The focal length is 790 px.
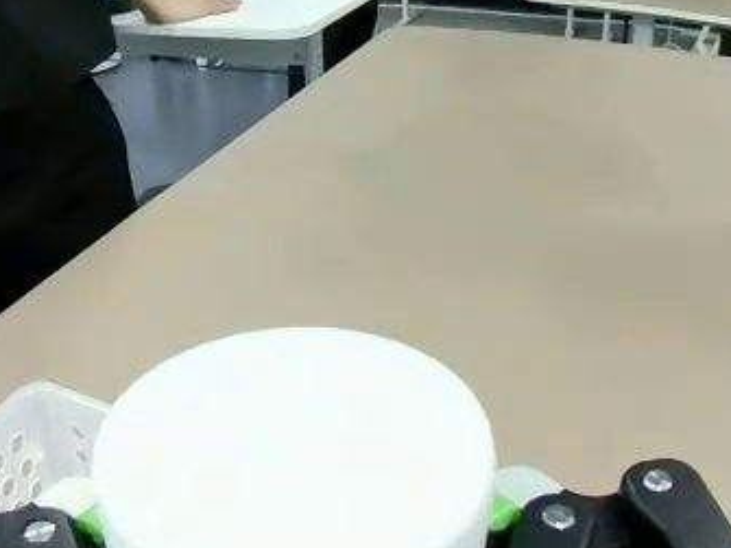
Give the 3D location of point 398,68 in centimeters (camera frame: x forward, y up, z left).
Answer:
(88.5, 23.4, -3.9)

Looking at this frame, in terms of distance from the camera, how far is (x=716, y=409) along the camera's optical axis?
0.376 meters

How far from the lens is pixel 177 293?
18.70 inches

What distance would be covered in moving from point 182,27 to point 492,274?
82.0cm

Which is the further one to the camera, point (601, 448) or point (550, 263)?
point (550, 263)

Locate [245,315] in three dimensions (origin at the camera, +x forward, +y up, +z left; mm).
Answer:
(456, -25, 70)

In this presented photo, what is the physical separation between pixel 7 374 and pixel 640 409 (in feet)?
1.101

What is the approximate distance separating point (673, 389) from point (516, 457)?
0.332 ft

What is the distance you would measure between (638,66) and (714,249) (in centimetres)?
44.3

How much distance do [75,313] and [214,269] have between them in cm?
9.5

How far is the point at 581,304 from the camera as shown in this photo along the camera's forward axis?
463mm

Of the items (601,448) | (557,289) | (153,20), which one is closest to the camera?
(601,448)

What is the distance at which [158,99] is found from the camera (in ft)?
11.750

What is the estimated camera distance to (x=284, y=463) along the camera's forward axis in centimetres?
10.4

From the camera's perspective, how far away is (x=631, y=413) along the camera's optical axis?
37.9 cm

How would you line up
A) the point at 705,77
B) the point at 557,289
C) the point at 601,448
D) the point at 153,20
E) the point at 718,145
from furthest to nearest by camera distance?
the point at 153,20 → the point at 705,77 → the point at 718,145 → the point at 557,289 → the point at 601,448

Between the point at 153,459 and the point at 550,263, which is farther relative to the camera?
the point at 550,263

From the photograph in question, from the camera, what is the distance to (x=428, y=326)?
0.446 meters

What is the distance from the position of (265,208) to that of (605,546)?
488mm

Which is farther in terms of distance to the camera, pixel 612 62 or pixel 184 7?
pixel 184 7

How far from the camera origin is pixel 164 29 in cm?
113.2

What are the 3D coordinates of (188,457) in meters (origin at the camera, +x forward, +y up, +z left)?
(0.105, -0.025, 0.024)

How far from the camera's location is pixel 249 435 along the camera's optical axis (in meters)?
0.108
